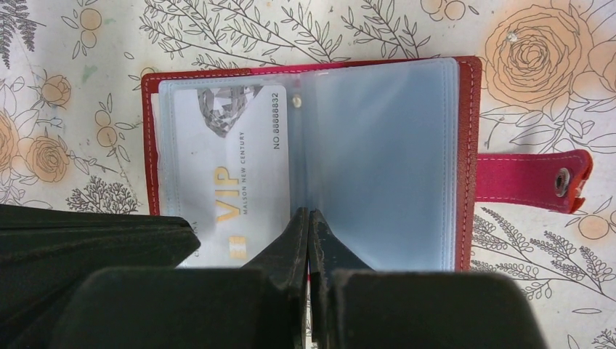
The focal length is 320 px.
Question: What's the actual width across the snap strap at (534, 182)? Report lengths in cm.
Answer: 2.2 centimetres

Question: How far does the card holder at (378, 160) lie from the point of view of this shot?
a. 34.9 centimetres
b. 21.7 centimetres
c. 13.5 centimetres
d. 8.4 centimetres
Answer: c

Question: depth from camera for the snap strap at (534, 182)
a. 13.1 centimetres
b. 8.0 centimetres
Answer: a

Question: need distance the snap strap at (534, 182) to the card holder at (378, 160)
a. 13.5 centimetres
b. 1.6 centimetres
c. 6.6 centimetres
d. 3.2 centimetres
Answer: c

